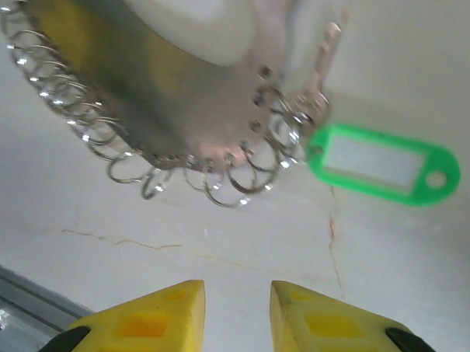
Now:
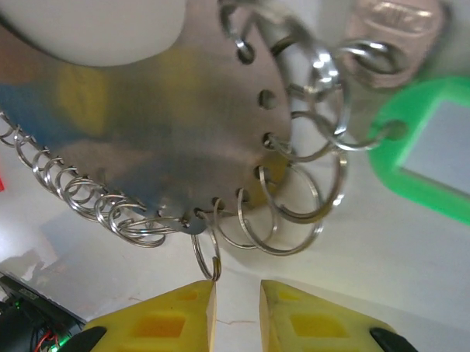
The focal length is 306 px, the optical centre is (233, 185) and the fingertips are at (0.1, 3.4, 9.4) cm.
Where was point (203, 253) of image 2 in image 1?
[152, 180]
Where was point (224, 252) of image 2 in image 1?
[169, 186]
